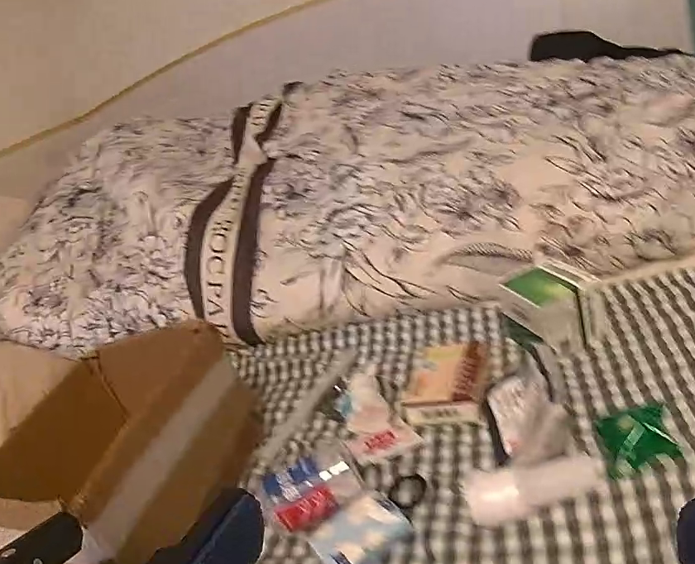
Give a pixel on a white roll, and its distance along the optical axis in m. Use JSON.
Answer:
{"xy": [531, 489], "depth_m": 0.324}

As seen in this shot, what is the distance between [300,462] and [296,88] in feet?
2.994

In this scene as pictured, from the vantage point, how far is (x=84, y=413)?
0.565 meters

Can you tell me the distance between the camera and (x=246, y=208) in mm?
815

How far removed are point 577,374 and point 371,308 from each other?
11.39 inches

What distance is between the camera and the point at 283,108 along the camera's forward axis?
1.055 meters

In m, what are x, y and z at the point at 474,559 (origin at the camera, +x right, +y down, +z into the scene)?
(0.083, 0.196, 0.316)

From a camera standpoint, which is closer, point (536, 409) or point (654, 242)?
point (536, 409)

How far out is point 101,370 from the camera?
598mm

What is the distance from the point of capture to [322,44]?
137.7 cm

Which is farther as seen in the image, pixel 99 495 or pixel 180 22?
pixel 180 22

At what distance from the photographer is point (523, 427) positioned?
389mm

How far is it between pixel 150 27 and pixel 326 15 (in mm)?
675

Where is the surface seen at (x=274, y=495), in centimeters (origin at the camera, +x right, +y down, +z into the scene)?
(-6.6, 17.0, 39.0)

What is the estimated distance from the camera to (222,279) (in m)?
0.756

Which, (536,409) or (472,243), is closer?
(536,409)

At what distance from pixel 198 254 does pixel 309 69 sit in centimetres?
87.1

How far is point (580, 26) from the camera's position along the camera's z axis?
1095 mm

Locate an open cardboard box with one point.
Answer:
[117, 431]
